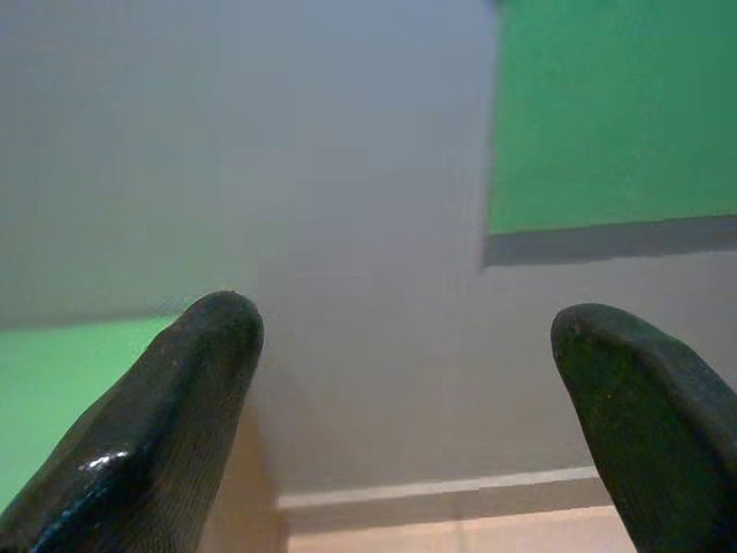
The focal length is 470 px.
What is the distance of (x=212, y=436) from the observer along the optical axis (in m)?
0.07

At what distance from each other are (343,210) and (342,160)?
5.9cm

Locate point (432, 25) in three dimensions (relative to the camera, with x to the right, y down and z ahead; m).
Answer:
(0.058, -0.247, 0.451)

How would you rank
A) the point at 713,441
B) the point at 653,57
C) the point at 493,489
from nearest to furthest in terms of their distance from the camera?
1. the point at 713,441
2. the point at 653,57
3. the point at 493,489

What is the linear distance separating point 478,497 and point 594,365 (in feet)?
2.84

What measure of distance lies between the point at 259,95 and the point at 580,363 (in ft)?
1.50

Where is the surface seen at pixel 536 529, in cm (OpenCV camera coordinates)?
(29.1, 44.5, 83.0)

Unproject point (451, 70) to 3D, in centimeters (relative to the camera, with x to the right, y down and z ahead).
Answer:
(8.1, -21.3, 47.4)

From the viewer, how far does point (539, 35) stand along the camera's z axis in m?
0.46

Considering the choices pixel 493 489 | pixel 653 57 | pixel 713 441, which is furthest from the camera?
pixel 493 489

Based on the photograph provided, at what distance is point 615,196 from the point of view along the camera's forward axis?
0.55 m

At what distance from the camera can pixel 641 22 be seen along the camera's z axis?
457 mm

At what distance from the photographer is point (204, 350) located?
7.4cm

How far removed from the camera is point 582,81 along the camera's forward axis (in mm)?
481

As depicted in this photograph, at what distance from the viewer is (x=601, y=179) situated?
1.762 ft

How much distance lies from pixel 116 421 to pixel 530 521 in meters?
0.94

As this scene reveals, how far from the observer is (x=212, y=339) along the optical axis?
0.08 metres

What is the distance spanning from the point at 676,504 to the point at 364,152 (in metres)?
0.48

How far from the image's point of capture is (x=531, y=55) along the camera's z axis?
18.37 inches

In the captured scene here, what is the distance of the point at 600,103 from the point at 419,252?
25.6 centimetres

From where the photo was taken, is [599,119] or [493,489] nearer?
[599,119]

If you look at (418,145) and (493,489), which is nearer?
(418,145)

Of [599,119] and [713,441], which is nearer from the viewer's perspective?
[713,441]
